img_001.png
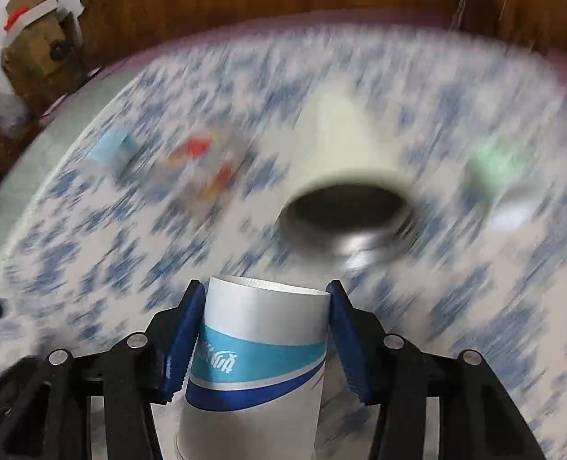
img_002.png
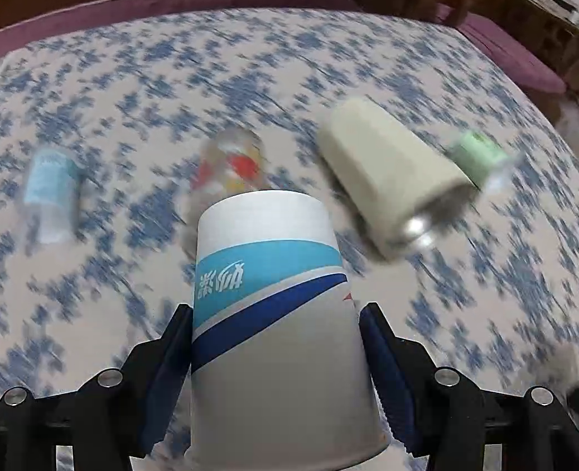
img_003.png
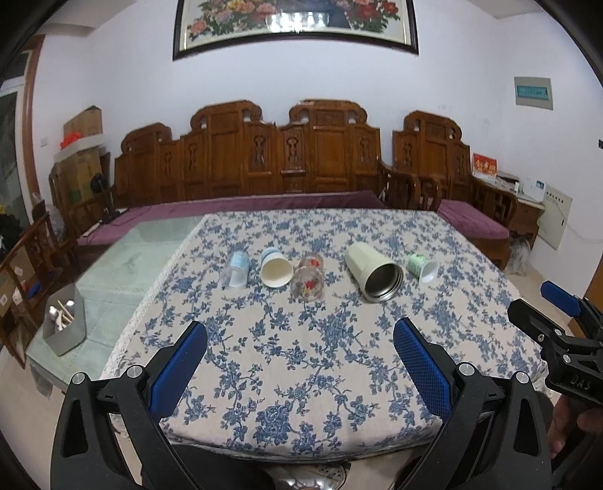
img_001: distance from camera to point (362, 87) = 13.2 inches.
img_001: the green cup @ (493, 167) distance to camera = 6.7 inches.
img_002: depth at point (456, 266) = 11.3 inches.
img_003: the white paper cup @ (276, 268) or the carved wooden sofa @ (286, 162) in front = The white paper cup.
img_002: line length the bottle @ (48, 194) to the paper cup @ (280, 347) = 9.2 inches.
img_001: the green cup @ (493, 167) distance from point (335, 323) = 7.0 inches.
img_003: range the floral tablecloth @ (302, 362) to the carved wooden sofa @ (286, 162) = 53.6 inches.
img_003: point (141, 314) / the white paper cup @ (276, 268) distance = 12.8 inches.
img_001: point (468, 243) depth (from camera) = 7.5 inches.
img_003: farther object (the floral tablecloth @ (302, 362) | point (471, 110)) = Point (471, 110).
